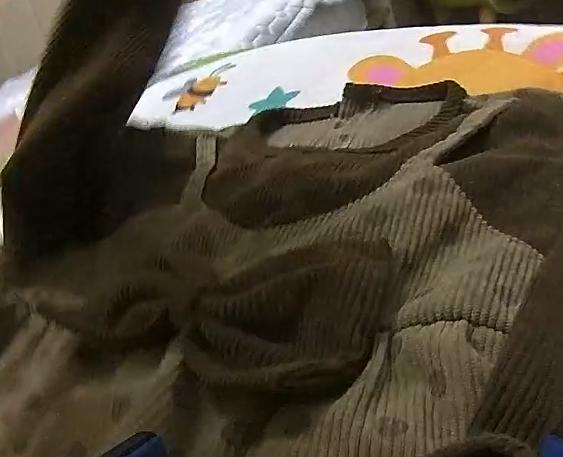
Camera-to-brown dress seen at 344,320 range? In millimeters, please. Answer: 185
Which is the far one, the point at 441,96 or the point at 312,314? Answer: point at 441,96
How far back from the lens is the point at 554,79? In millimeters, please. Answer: 322
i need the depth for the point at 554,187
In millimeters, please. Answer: 214
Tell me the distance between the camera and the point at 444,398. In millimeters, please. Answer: 152
